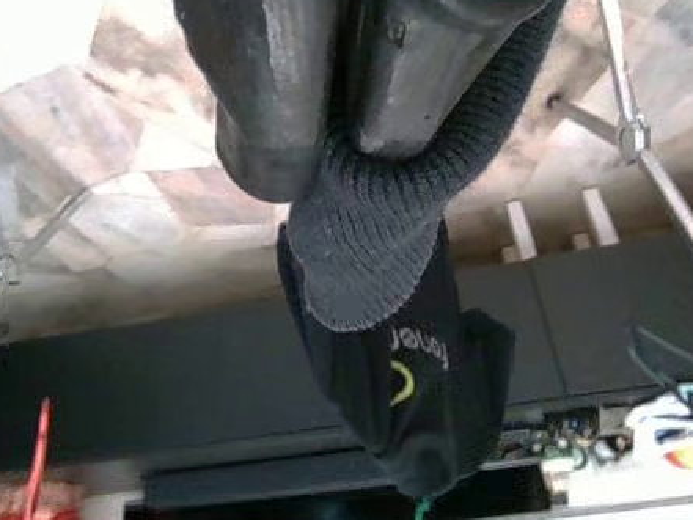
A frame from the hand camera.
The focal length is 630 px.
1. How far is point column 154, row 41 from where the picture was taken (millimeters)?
1047 millimeters
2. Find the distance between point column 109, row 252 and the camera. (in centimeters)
164.8 centimeters
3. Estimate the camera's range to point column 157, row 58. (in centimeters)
108.3 centimeters
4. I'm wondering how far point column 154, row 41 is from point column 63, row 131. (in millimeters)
317 millimeters
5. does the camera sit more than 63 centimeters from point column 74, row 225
Yes
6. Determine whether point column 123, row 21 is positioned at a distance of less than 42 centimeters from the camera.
No
